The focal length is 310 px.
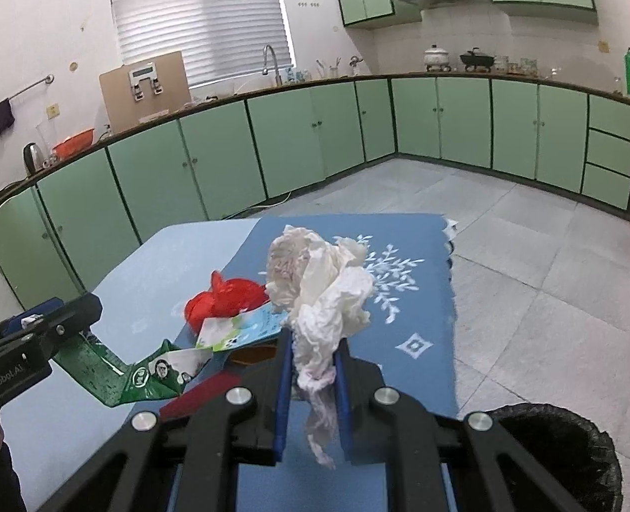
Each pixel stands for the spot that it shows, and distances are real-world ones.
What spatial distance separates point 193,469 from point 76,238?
68.12 inches

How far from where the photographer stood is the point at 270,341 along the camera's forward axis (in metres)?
0.255

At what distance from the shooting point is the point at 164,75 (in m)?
1.473

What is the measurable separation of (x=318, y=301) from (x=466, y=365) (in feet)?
2.741

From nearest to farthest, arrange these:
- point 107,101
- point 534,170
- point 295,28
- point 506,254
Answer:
point 506,254
point 107,101
point 534,170
point 295,28

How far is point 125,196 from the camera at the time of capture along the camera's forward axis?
142.6cm

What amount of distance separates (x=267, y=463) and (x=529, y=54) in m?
2.799

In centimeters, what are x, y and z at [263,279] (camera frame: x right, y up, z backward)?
(-6.8, -3.0, -40.4)

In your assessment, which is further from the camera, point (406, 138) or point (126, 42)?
point (406, 138)

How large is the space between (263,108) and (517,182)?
180.4 cm

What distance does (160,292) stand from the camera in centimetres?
41.8

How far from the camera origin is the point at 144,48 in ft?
5.045

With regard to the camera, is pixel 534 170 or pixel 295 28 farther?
pixel 295 28

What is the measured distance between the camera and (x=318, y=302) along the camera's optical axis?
11.6 centimetres

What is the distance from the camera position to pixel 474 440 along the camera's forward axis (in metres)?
0.056

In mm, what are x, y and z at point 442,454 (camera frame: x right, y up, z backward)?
(33, -50, -61)

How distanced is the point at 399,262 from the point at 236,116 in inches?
64.18

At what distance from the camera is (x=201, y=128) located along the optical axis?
1565 millimetres

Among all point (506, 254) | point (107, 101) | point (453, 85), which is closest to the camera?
point (506, 254)

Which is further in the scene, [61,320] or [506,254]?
[506,254]

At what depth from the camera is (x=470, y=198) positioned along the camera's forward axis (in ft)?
5.486

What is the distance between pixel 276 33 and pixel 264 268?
2.512 m

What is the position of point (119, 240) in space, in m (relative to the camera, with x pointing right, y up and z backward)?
(-1.081, 0.090, -1.455)
